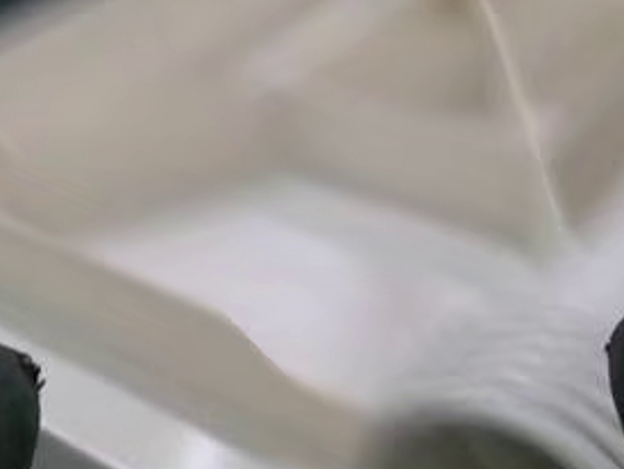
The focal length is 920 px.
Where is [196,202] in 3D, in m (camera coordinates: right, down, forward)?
(-0.035, -0.009, 0.281)

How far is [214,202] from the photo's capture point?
282mm

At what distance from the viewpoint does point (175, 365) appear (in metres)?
0.208

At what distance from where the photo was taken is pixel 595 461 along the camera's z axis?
0.105 meters

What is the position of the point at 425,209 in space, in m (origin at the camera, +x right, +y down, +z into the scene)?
(0.034, -0.007, 0.277)

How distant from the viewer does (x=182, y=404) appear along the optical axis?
0.207 metres

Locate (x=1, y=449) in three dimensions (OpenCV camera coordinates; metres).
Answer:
(-0.030, 0.021, 0.085)

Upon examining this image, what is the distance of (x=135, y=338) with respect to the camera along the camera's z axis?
0.702 feet

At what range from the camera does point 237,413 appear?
201 millimetres

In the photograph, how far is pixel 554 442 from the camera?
0.348ft

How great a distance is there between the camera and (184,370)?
8.16 inches

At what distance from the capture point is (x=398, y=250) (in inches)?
10.27
